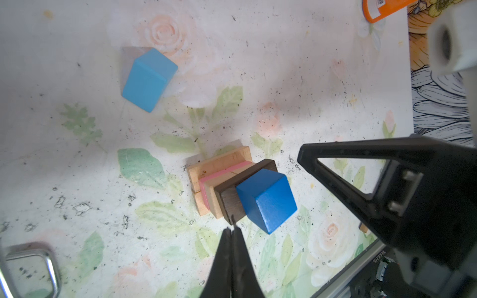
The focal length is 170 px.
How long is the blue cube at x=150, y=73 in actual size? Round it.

5 cm

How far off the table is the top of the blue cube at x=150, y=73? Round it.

3 cm

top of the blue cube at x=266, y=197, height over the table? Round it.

9 cm

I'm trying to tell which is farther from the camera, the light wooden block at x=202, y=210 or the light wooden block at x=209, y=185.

the light wooden block at x=202, y=210

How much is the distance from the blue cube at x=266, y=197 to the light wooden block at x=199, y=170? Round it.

8 cm

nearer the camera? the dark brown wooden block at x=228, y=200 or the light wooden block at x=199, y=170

the dark brown wooden block

